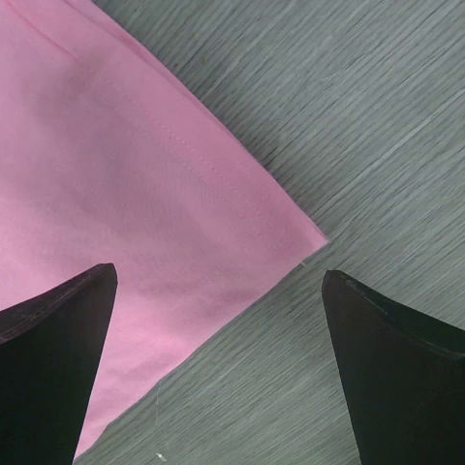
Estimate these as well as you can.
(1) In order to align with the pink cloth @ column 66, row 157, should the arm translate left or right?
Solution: left
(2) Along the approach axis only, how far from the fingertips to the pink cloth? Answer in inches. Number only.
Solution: 1.5
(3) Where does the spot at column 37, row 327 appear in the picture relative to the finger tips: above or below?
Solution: below
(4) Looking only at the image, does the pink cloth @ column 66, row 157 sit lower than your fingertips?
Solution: no
